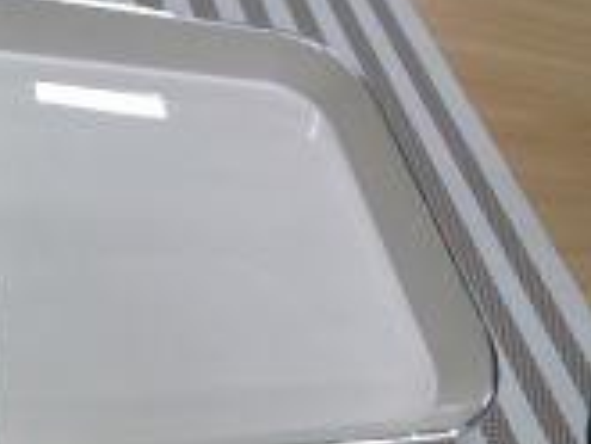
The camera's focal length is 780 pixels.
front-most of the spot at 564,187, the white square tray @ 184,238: the white square tray @ 184,238
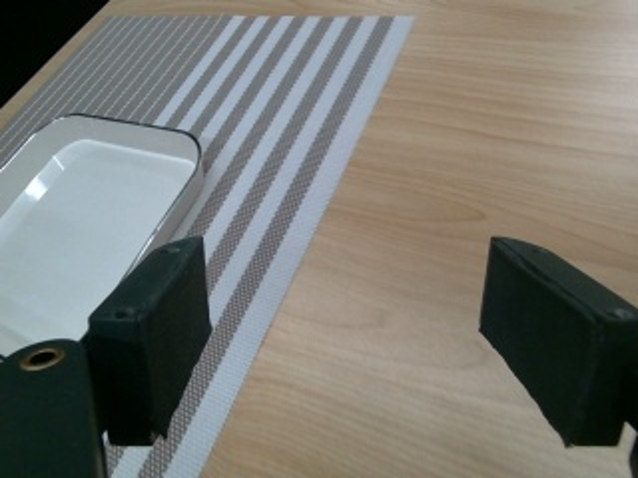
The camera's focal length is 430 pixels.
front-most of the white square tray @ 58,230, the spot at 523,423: the spot at 523,423
